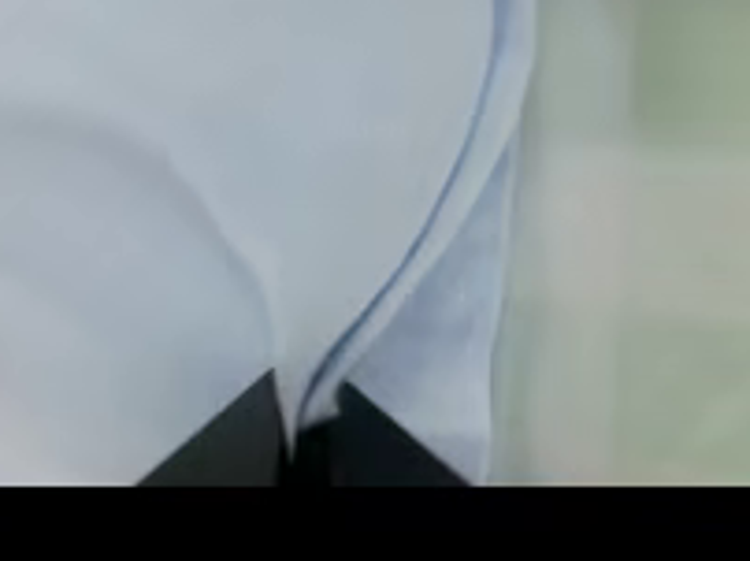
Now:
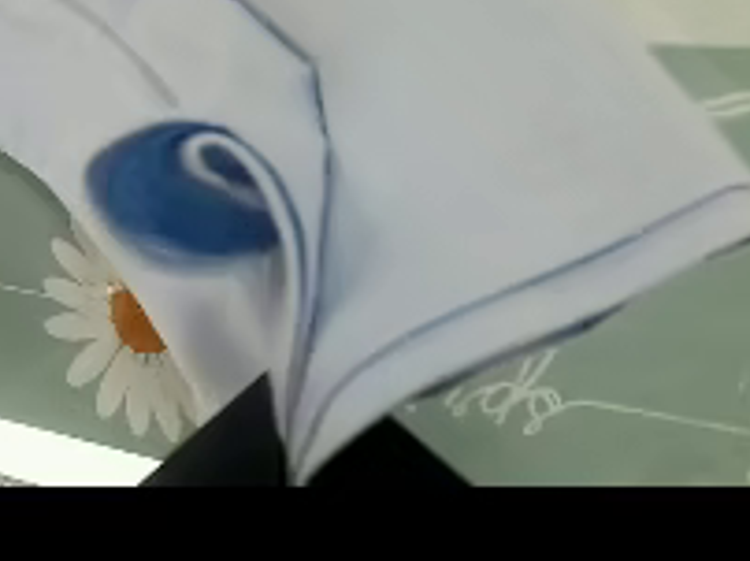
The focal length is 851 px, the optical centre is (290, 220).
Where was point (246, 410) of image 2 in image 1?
on the gripper
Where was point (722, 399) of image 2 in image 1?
out of view
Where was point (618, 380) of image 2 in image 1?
out of view
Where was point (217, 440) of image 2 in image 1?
on the gripper
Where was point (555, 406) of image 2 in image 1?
out of view
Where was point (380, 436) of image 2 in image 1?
on the gripper
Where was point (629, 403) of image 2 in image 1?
out of view
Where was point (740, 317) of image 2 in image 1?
out of view
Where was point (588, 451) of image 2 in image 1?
out of view
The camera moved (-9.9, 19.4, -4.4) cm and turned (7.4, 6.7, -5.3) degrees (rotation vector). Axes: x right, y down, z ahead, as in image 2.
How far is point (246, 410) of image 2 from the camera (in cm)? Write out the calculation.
Same point in image 1: it moves with the camera, so can't triangulate
Depth by eye ≈ 16.3 cm
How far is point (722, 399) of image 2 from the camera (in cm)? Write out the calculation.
Same point in image 1: out of view, so can't triangulate
Depth by eye ≈ 30.7 cm
